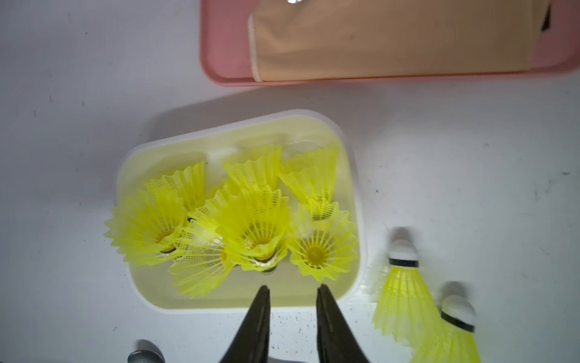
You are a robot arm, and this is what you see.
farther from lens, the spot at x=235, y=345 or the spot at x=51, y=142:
The spot at x=51, y=142.
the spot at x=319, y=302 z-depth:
8.8 cm.
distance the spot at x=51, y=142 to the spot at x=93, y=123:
8.6 cm.
